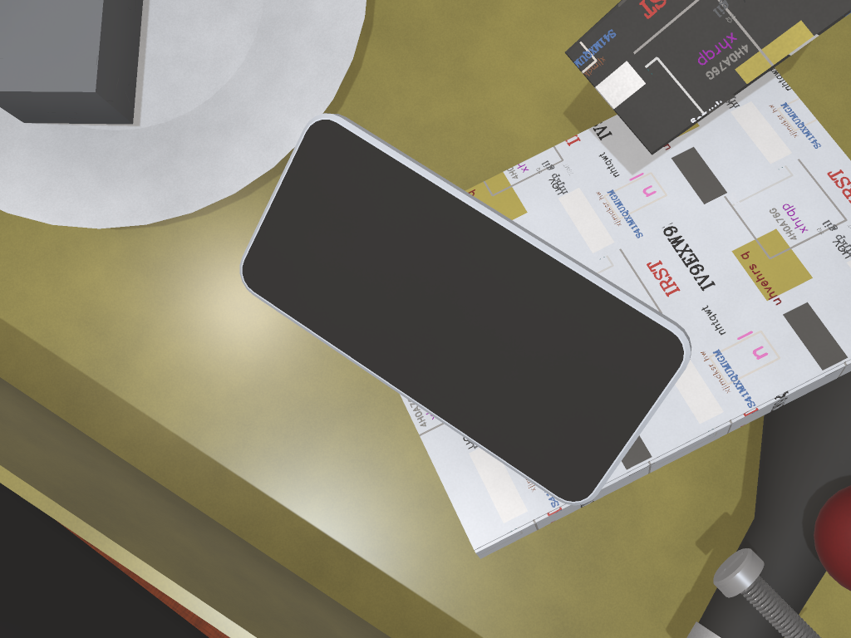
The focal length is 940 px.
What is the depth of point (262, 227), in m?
0.337
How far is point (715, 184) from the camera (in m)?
0.365
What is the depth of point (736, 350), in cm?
33.8
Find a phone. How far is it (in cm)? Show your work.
Location: (462, 309)
Opposite edges: (271, 195), (643, 428)
Size in the image = sqrt((643 - 271)**2 + (428 - 195)**2) = 439 px
Physical size ~ 15.1 cm
Depth = focal length * physical size / size in the image = 940 * 15.1 / 439 = 32.3 cm
